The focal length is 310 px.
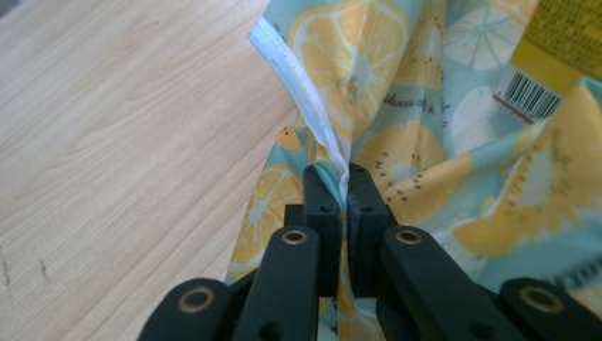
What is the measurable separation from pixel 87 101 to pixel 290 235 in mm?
219

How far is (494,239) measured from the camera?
0.093 m

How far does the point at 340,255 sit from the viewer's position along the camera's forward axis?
81mm

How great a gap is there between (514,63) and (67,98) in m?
0.279

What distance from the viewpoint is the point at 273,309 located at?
0.168 feet

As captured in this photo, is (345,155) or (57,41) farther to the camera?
(57,41)

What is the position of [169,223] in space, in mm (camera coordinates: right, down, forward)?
(-67, 28, 158)

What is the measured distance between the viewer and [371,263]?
3.13 inches

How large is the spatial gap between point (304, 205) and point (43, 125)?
23.5 centimetres

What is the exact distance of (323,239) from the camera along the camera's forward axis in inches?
3.11

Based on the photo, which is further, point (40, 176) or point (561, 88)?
point (40, 176)

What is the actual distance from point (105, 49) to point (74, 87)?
0.127 feet

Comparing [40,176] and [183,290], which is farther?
[40,176]

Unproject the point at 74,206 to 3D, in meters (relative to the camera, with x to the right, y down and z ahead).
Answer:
(-0.133, 0.022, 0.180)

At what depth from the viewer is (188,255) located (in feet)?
0.487

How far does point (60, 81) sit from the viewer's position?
23.8 cm

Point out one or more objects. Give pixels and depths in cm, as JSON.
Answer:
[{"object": "white hem", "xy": [298, 78], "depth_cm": 10.3}]

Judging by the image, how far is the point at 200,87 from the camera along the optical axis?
19.5cm
